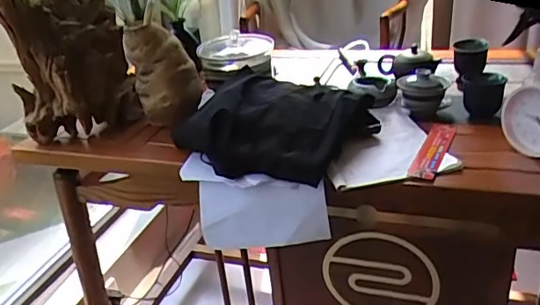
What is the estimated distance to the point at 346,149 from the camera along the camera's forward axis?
843 millimetres

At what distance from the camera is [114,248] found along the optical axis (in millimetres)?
1609

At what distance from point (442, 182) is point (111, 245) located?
3.803 ft

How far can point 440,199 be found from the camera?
0.763 meters

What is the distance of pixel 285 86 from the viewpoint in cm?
93.9

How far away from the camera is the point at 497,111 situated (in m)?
0.929

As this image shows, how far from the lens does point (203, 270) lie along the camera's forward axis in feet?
5.199

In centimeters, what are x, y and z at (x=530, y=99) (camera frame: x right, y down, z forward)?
(40.0, -8.2, 78.5)

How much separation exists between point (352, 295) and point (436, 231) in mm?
344

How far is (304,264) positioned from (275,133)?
40.4 cm

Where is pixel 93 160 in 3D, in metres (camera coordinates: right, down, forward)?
(-0.328, 0.016, 0.952)

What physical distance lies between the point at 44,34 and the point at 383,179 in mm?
650

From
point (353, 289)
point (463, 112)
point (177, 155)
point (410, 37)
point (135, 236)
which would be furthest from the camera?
point (410, 37)

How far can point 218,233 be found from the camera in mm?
825

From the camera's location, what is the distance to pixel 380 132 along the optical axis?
899mm

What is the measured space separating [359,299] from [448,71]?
56.4 centimetres

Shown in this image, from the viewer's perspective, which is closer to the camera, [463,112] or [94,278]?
[463,112]

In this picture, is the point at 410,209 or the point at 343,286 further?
the point at 343,286

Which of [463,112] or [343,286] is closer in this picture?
[463,112]

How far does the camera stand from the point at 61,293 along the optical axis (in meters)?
1.364

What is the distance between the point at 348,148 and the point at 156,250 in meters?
0.949

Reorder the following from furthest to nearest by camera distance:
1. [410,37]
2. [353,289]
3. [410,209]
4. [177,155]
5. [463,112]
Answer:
[410,37]
[353,289]
[463,112]
[177,155]
[410,209]

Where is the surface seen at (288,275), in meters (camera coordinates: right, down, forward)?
(0.041, 0.269, 1.123)
